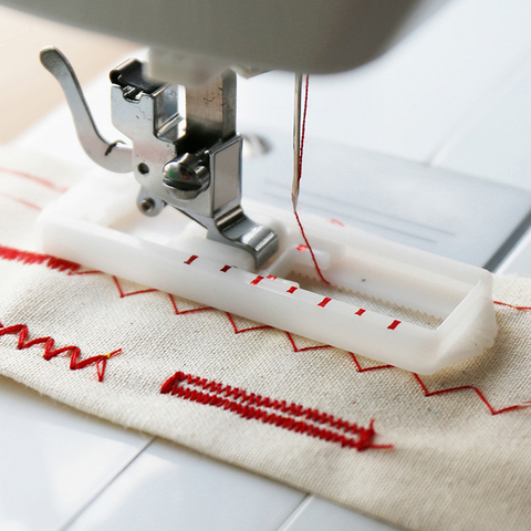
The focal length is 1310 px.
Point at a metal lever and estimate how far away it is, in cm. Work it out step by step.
Pixel: (84, 116)
Edges: (44, 48), (120, 173)
Size in pixels = √((120 - 44)² + (173 - 48)²) = 146 px
Physical size ≈ 2.3 cm
Depth = focal length × physical size / size in pixels = 1310 × 2.3 / 146 = 20.6 cm
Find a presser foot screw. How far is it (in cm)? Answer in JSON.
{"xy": [186, 177], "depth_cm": 19.4}
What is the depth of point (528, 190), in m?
0.232
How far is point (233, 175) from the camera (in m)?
0.201
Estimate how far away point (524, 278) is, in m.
0.208
